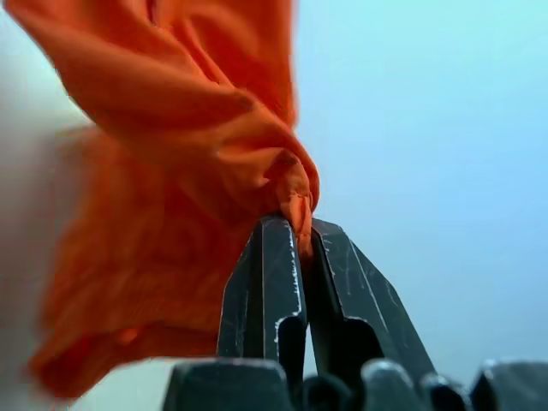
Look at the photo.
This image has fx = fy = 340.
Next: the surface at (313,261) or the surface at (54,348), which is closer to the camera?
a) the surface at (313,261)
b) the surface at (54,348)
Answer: a) the surface at (313,261)
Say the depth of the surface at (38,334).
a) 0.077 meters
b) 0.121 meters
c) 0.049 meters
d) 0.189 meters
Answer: d) 0.189 meters
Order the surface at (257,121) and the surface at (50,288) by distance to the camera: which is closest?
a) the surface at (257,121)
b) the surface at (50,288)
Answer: a) the surface at (257,121)
